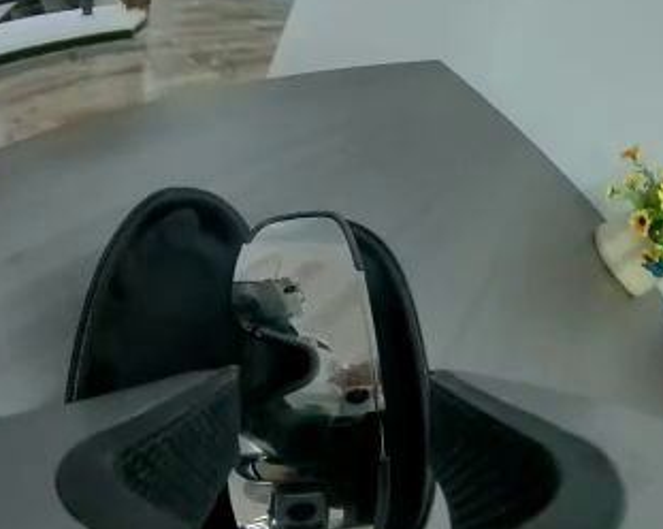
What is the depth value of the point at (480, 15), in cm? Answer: About 45.3 cm
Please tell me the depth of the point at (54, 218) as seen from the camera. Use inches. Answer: About 5.6 in
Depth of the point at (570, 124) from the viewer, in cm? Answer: About 46.9 cm
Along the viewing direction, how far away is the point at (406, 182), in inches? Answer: About 11.3 in
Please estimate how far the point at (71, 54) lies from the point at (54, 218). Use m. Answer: About 1.633 m
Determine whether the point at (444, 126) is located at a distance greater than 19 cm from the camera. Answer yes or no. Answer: Yes
